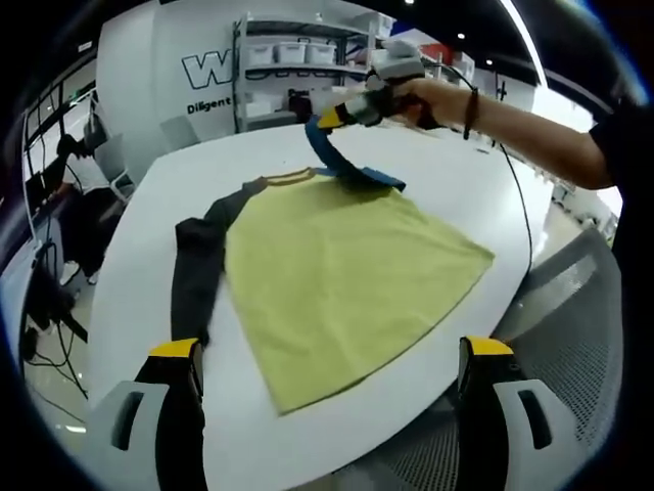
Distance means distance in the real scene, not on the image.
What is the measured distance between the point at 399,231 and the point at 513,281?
0.216 metres

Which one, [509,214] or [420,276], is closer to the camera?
[420,276]

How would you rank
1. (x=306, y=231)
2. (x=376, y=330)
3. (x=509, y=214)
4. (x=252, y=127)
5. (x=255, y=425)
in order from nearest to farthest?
(x=255, y=425) → (x=376, y=330) → (x=306, y=231) → (x=509, y=214) → (x=252, y=127)

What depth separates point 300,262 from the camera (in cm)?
27.2

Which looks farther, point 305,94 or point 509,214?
point 305,94

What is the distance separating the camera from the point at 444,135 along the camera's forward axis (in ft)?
4.051

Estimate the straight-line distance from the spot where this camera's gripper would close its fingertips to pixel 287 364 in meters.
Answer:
0.085

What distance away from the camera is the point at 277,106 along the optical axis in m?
2.037

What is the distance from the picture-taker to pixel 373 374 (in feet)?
0.559

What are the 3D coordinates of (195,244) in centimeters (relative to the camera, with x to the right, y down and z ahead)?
(-19.7, -0.1, 27.0)

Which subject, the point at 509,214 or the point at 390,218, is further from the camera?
the point at 509,214

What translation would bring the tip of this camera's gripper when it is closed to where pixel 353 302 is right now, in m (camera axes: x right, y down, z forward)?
(0.025, 0.011, 0.106)

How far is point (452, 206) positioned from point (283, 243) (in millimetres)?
361

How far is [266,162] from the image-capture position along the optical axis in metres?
0.559

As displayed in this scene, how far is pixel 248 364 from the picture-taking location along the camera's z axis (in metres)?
0.170

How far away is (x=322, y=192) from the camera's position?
0.414 m

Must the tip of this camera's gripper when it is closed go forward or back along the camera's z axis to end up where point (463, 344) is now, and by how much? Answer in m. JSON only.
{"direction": "back", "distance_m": 0.033}

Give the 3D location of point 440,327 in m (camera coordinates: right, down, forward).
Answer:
(0.120, 0.091, 0.206)

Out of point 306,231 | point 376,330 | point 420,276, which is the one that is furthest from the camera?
point 306,231

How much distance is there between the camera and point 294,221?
1.107 feet

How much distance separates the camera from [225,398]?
0.140m

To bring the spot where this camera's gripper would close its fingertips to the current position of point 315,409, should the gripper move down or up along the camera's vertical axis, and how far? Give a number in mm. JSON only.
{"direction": "down", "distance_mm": 88}

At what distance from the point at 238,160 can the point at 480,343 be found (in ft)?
2.251

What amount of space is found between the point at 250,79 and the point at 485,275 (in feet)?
9.163

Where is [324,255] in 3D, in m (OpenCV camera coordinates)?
(-0.010, 0.013, 0.283)

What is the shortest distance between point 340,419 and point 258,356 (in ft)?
0.314

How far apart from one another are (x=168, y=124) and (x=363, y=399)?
2.061 m
